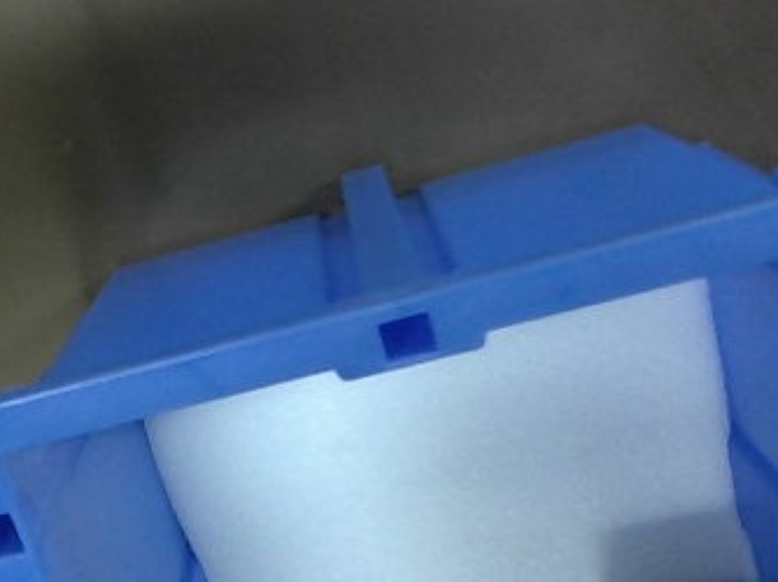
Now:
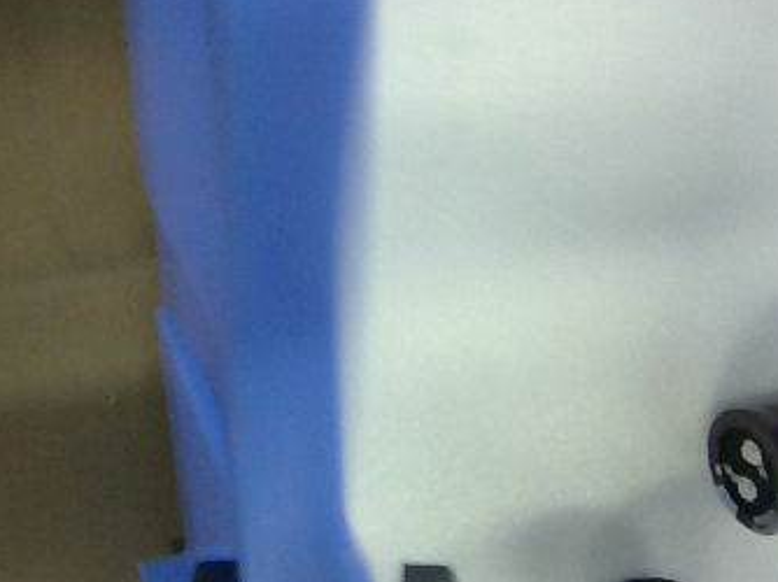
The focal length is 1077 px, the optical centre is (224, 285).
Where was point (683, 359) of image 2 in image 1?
out of view
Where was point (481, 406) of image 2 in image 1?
out of view
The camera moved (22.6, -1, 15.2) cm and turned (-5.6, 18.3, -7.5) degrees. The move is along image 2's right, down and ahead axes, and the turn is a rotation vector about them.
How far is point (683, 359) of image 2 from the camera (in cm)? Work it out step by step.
Same point in image 1: out of view, so can't triangulate
Depth ≈ 29.0 cm
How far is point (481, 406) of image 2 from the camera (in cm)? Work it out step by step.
Same point in image 1: out of view, so can't triangulate
Depth ≈ 28.4 cm
